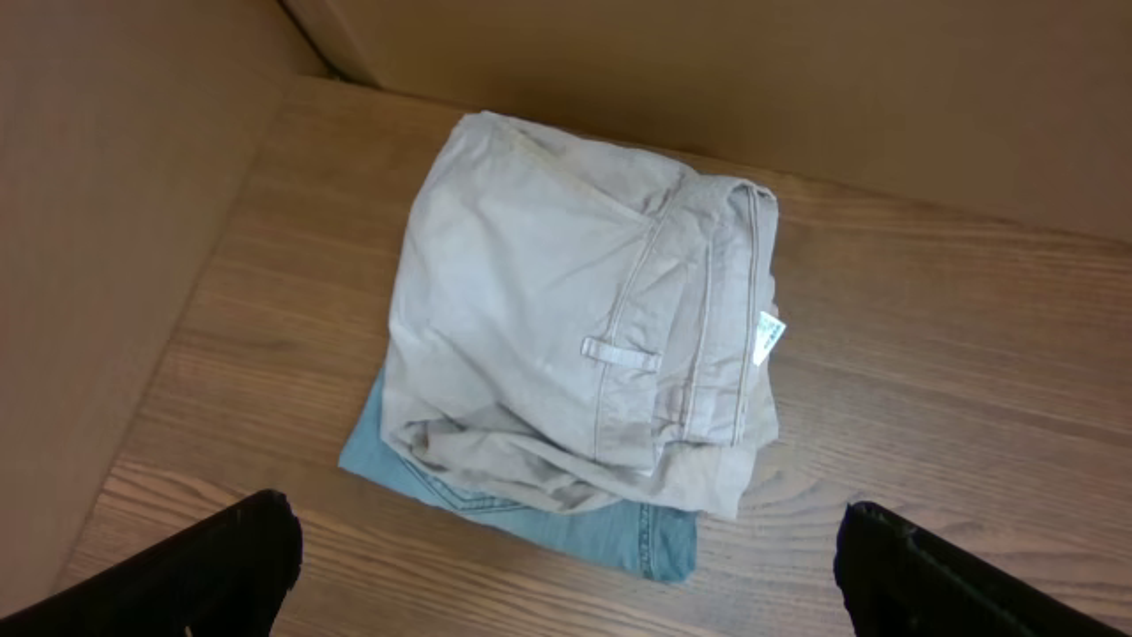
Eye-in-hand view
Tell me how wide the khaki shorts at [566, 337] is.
About 29.2 cm.
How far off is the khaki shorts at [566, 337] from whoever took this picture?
About 40.0 cm.
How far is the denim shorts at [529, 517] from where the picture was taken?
About 39.9 cm.
